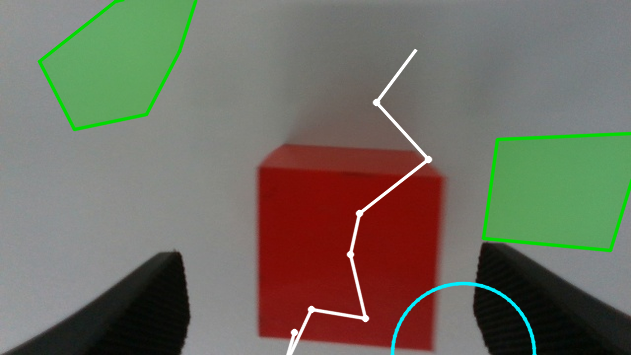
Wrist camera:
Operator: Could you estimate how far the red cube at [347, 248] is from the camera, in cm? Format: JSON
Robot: {"result_cm": 12.7}
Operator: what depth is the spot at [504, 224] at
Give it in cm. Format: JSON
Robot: {"result_cm": 16.1}
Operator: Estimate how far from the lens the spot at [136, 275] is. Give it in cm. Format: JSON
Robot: {"result_cm": 10.6}
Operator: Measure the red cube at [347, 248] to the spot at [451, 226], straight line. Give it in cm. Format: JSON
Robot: {"result_cm": 5.4}
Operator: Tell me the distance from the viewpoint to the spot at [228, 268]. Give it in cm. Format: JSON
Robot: {"result_cm": 17.2}
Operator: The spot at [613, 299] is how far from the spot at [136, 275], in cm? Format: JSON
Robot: {"result_cm": 16.5}
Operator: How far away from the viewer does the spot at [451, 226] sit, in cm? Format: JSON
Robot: {"result_cm": 16.3}
